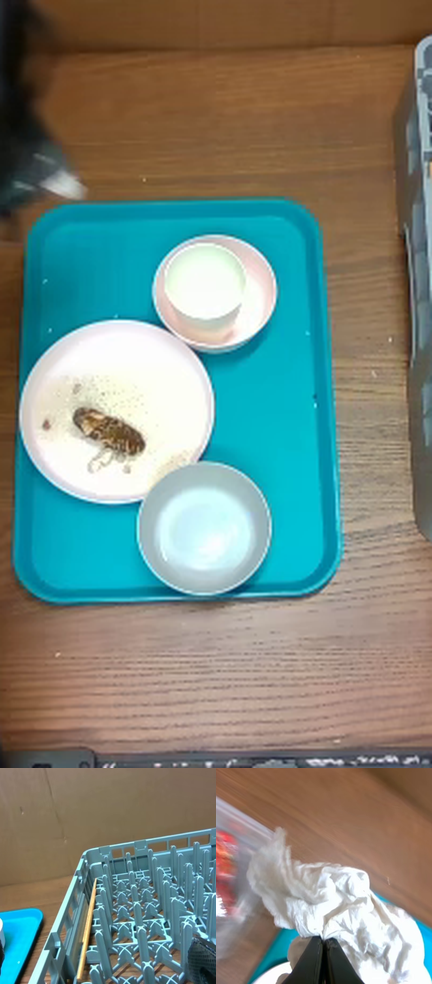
- How far forward is the thin wooden stick at x=87, y=924, measured from the fingertips along where the gripper points?
- Looks like 216 millimeters.
- Gripper needs to go left or right to reach the thin wooden stick at x=87, y=924?
- Left, I think.
